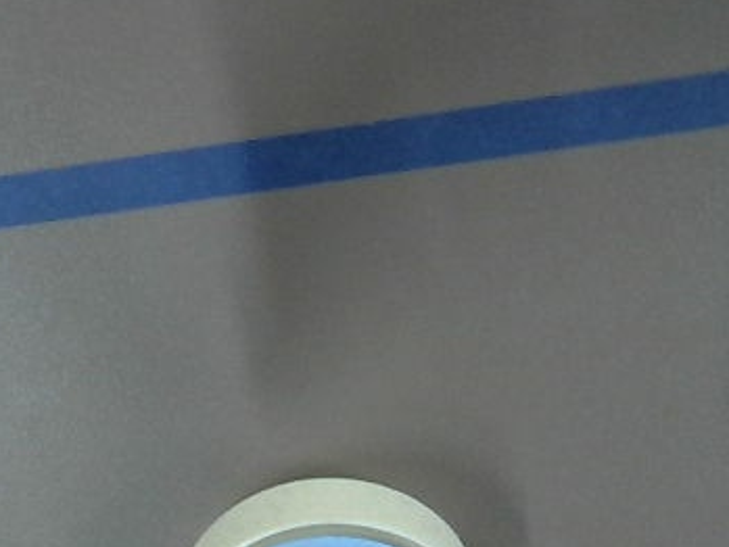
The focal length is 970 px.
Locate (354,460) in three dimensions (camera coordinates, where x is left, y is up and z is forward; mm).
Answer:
(2, -39, 207)

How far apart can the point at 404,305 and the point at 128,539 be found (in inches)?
3.18

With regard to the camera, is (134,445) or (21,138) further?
(134,445)

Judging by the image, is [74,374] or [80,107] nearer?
[80,107]

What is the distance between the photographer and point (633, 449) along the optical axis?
0.211 meters

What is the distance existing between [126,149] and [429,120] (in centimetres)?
5.6

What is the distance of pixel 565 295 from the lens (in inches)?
7.73

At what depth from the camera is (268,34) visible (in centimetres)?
17.1

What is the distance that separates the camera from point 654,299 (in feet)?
0.651

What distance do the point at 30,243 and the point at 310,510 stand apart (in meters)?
0.078

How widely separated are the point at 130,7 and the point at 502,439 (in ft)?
0.377

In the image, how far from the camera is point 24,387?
193 millimetres

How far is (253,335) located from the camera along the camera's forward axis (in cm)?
19.3

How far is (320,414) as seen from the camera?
0.662 ft

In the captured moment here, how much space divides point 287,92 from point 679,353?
95 millimetres

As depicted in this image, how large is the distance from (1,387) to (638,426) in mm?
132

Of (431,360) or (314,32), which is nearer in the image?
(314,32)

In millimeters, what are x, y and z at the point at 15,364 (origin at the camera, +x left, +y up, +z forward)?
(71, -19, 191)

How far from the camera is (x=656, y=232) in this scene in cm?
19.3

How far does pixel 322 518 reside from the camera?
0.197 meters

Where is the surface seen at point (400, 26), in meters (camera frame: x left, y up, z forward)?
(-0.006, 0.044, 0.173)
